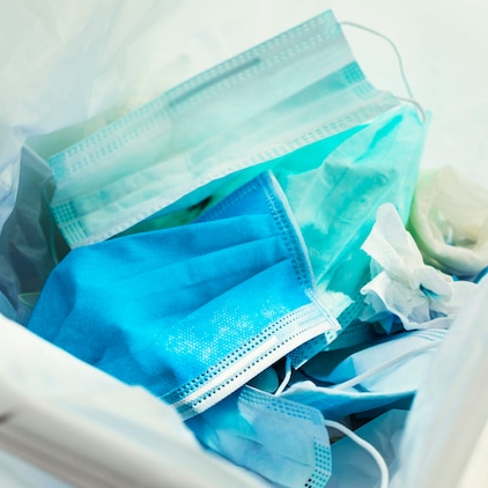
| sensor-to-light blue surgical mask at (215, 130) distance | 0.68m. |
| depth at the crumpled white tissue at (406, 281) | 0.64m. |
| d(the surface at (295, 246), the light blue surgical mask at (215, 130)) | 0.08m. |
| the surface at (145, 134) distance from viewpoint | 0.68m. |
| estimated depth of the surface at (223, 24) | 0.74m. |
